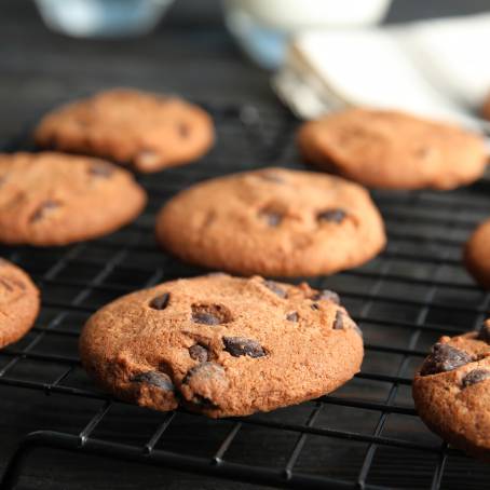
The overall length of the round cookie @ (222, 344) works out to 6.4 cm.
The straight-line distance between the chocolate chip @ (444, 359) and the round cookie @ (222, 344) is 5.0 cm.
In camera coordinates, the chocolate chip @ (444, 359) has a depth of 30.0 cm.
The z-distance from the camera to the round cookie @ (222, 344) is 30.4 cm.
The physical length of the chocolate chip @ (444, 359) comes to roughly 1.1 cm.
